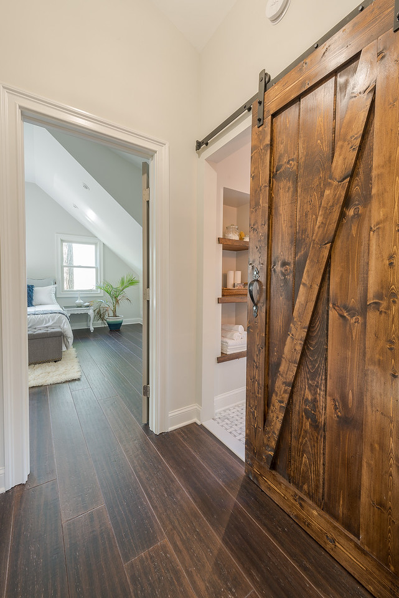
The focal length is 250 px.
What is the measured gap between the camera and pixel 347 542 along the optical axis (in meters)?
0.97

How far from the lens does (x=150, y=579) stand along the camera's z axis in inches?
36.8

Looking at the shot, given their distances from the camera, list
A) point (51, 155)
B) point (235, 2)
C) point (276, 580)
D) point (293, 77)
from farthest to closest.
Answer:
point (51, 155) → point (235, 2) → point (293, 77) → point (276, 580)

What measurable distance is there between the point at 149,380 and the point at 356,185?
1.76m

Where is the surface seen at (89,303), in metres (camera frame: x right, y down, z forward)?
(-2.52, 0.11, 5.68)

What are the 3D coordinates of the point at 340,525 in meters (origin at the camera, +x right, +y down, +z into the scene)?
(0.57, 0.91, 1.00)

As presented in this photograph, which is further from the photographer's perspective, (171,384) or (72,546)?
(171,384)

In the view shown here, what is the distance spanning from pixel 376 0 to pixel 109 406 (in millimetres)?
2832

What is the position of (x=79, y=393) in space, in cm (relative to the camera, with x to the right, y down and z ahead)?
(-120, 95, 249)

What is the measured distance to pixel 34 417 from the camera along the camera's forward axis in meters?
2.06

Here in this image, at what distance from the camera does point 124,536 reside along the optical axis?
43.4 inches

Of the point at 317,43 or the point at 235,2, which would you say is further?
the point at 235,2

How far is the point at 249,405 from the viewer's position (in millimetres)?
1440

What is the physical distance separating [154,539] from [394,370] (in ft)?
3.95

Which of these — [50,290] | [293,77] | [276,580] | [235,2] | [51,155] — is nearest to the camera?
[276,580]

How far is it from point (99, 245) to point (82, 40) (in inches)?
197

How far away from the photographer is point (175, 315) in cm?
192

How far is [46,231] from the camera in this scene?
5574 millimetres

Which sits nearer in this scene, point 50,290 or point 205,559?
point 205,559

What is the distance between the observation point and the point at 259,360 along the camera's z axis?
1.37 meters

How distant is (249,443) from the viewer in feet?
4.73

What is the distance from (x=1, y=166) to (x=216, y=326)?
1.71m

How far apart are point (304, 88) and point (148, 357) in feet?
6.05
